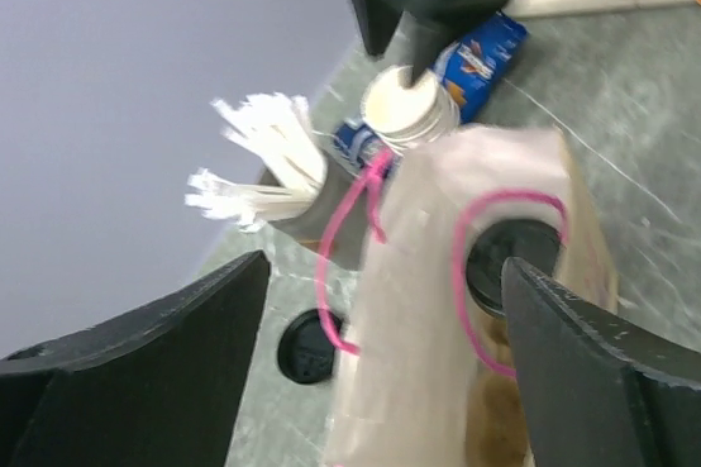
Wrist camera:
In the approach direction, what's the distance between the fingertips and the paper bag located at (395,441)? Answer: 9 millimetres forward.
